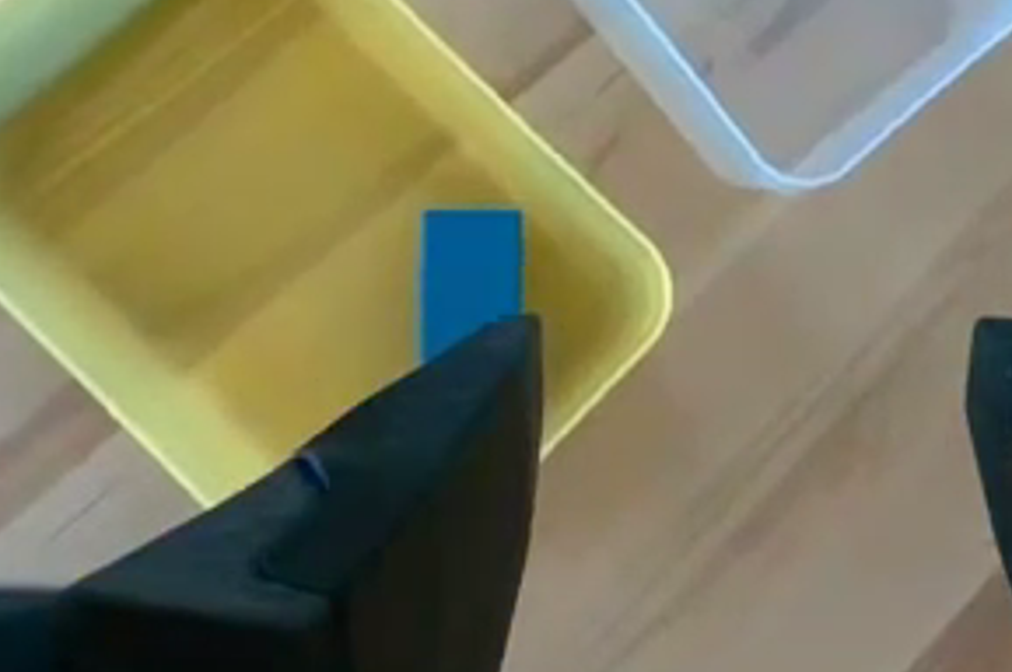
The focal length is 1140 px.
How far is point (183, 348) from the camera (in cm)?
34.2
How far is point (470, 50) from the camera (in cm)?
37.3
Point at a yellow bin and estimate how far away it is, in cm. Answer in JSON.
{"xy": [180, 138], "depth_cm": 35.2}
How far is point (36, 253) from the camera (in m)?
0.34
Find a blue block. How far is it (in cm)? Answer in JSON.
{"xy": [474, 239], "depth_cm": 33.3}
